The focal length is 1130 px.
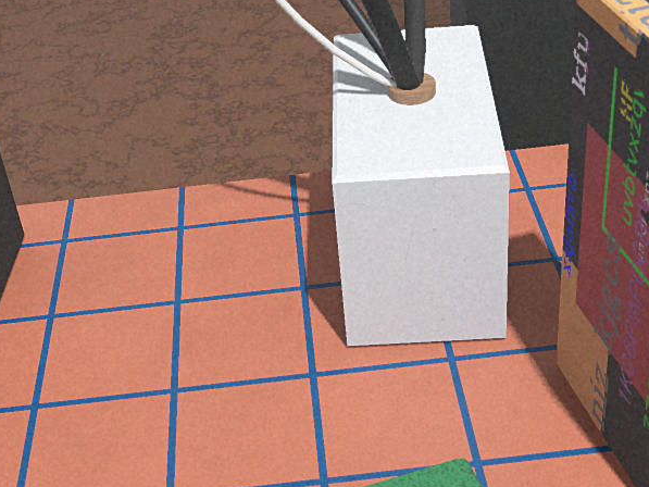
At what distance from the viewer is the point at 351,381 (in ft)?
1.558

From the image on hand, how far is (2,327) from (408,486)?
22.4 cm

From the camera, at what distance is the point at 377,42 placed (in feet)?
1.605

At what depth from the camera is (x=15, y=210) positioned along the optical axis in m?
0.565

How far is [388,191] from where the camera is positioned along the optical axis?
0.441 metres

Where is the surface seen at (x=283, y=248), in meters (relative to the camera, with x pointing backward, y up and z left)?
(-0.553, -0.002, 0.020)

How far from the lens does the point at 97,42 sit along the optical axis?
2738 millimetres

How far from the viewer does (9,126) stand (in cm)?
244.5

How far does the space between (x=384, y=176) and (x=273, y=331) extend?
104mm

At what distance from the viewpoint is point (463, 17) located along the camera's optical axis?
1.602 meters

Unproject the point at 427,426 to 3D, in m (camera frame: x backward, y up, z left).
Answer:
(-0.451, -0.073, -0.041)

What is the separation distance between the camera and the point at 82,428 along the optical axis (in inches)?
18.31

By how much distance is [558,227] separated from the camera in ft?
1.798

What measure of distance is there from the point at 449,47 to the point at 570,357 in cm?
15.4

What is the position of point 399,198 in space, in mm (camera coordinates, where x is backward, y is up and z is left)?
(-443, 18, -29)
